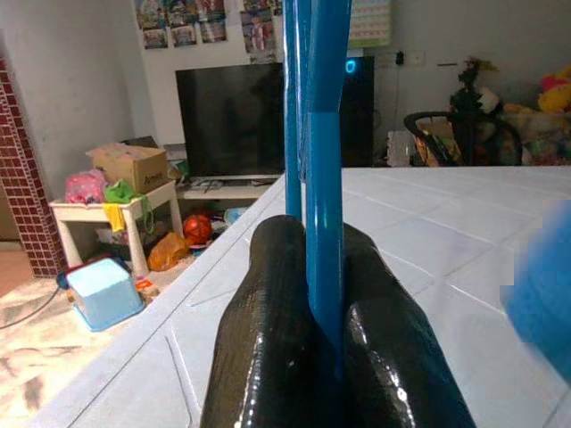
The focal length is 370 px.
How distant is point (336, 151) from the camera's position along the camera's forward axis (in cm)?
6.7

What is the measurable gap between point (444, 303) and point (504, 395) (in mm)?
94

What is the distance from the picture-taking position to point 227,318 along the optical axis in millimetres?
63

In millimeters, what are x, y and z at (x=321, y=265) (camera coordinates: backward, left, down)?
(-62, -5, 9)

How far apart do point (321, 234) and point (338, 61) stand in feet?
0.10

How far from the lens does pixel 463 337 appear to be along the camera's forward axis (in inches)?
10.10

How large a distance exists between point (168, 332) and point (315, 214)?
252 mm

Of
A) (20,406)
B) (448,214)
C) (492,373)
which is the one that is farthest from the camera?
(20,406)

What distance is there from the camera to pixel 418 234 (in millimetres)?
428

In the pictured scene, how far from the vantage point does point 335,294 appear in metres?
0.06

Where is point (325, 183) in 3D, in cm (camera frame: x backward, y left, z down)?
(-6.5, -0.6, -0.5)

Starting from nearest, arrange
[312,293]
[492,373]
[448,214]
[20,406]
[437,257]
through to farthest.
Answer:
[312,293], [492,373], [437,257], [448,214], [20,406]

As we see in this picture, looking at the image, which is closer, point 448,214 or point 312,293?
point 312,293

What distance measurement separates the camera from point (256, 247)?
0.255ft

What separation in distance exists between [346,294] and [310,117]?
3.3cm

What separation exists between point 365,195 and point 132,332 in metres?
0.41

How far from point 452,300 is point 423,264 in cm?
6.5

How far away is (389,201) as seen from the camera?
554 millimetres

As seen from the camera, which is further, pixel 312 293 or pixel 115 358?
pixel 115 358

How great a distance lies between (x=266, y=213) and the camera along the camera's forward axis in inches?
21.02

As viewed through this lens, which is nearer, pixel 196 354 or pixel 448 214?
pixel 196 354

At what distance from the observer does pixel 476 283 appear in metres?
0.32

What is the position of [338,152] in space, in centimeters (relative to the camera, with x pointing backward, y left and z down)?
(-6.7, -0.9, -1.1)
